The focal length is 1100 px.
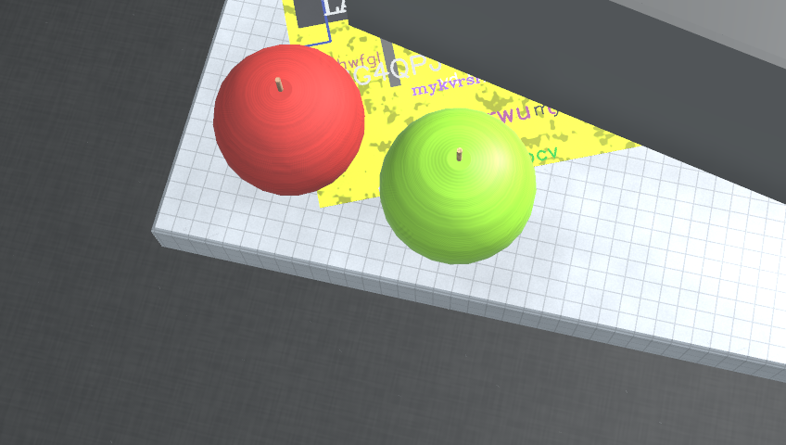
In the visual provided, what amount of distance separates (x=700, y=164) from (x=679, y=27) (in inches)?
4.74

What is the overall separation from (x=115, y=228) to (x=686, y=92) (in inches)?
41.82

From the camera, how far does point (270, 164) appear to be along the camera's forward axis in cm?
52.0

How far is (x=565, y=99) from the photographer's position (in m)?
0.57

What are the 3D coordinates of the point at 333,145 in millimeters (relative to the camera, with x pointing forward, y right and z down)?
(523, -28, -37)

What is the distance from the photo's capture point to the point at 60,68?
1522mm

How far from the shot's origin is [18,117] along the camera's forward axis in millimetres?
1500

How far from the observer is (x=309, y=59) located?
0.53 metres

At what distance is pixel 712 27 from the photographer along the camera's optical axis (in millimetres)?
593

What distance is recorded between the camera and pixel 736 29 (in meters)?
0.59

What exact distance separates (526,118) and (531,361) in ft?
2.70

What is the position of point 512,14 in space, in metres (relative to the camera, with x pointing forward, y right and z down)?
(0.515, 0.056, -0.097)

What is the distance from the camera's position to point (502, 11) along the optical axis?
517 millimetres

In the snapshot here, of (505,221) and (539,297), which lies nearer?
(505,221)

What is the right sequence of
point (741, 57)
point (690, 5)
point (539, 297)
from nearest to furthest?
point (741, 57) < point (539, 297) < point (690, 5)

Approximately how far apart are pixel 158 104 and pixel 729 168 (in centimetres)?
107.2

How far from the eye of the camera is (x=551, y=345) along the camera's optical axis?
1.37 meters

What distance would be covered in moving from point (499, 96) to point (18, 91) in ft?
3.59

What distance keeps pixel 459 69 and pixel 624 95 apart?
9.7 cm

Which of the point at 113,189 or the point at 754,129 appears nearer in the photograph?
the point at 754,129

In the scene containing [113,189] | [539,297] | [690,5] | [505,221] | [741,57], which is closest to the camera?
[741,57]

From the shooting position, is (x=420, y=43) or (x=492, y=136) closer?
(x=492, y=136)

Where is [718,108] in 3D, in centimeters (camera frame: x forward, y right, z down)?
(50.7, 15.0, -5.3)
